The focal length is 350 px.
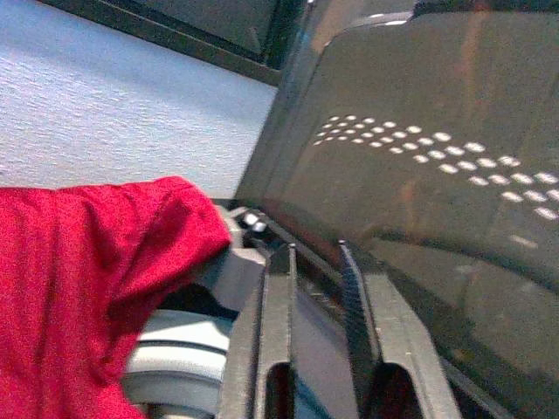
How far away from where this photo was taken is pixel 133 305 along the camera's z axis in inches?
12.57

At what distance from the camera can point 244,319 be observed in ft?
0.26

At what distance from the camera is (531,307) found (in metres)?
0.22

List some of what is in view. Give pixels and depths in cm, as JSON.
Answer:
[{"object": "raised dark lid", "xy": [438, 132], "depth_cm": 27.1}]

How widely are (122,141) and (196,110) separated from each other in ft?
0.36

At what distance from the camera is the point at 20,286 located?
248 mm

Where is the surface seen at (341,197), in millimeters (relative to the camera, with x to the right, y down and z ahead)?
(59, -7, 339)

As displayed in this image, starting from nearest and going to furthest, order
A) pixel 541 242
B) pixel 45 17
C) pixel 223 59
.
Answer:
pixel 541 242, pixel 45 17, pixel 223 59

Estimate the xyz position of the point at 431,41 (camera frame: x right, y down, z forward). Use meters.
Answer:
(0.122, -0.132, 0.283)

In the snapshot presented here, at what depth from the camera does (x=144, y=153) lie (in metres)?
0.50

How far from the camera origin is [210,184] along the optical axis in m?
0.58

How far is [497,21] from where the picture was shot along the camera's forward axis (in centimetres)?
24.5

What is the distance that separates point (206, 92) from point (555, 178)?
1.392 ft

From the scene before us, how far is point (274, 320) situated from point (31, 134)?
452 millimetres

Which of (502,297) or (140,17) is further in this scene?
(140,17)

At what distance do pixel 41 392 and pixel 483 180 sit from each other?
34.7 centimetres

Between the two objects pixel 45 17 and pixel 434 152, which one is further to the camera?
pixel 45 17

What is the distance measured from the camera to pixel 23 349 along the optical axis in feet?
0.80
